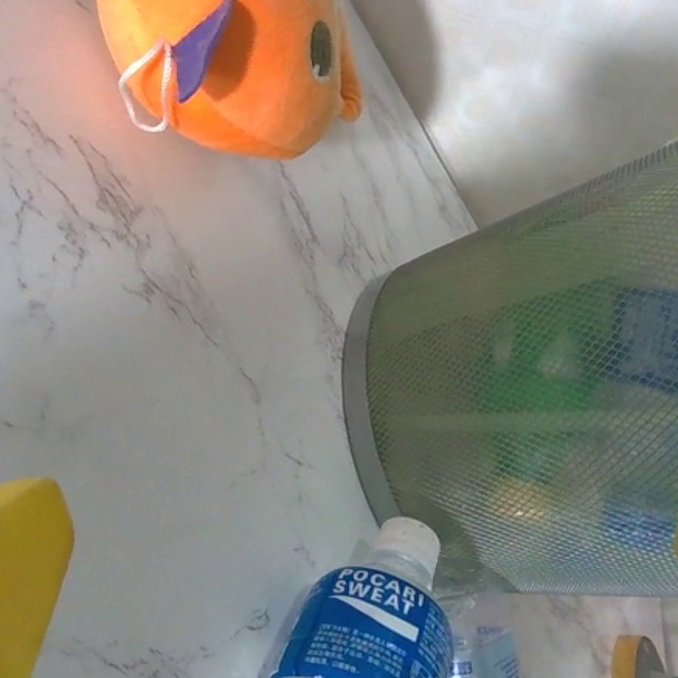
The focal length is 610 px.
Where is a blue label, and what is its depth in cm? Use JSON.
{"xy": [371, 633], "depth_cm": 21.7}
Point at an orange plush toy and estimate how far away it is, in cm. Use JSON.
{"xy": [230, 47], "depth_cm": 21.3}
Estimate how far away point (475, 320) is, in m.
0.296
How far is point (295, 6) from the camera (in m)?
0.226
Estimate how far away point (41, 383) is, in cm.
19.6
